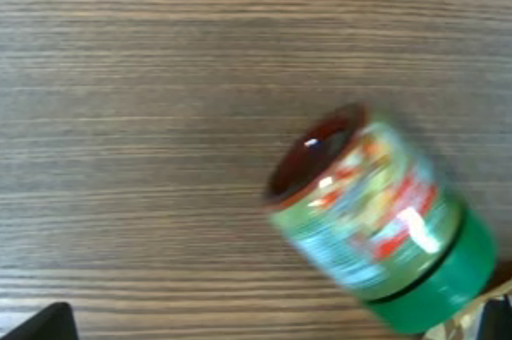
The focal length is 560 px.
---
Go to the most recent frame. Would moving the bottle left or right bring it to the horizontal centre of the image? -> Left
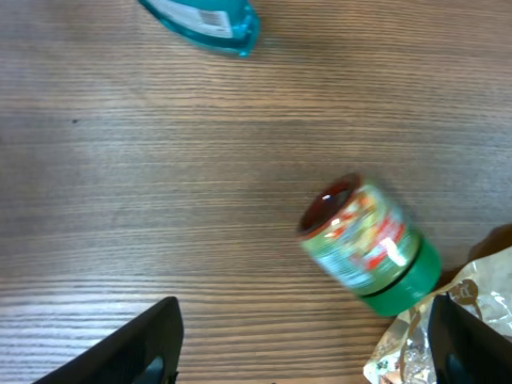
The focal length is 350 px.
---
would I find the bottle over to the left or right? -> Right
